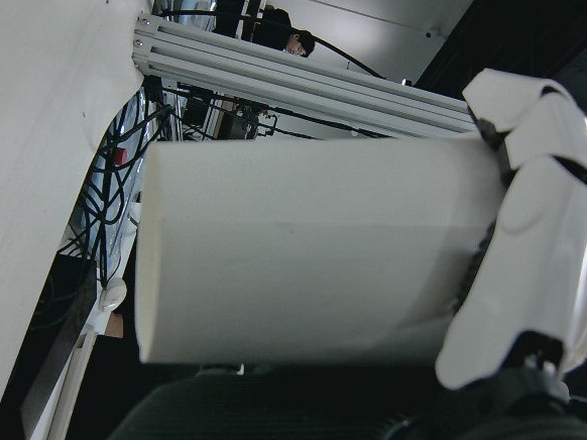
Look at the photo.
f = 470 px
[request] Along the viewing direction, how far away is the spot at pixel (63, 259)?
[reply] 0.636 m
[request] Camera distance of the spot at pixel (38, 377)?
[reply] 0.512 m
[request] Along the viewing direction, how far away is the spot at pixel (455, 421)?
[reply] 0.092 m
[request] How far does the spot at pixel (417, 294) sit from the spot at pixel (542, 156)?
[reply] 0.041 m
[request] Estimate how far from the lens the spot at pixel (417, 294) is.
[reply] 0.112 m
